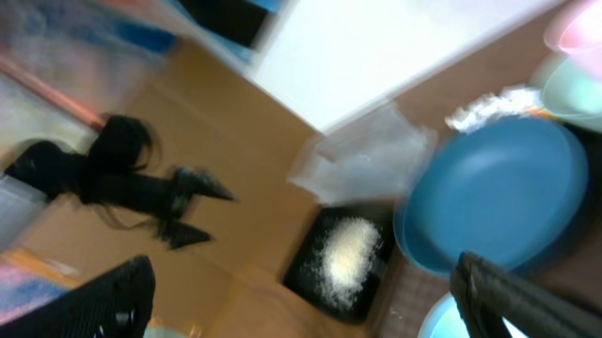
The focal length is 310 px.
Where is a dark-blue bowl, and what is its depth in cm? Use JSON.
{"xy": [499, 197], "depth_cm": 34.0}
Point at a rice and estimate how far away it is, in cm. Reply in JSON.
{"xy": [349, 253], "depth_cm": 52.9}
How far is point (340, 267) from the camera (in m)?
0.526
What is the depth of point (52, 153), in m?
0.375
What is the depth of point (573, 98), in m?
0.325
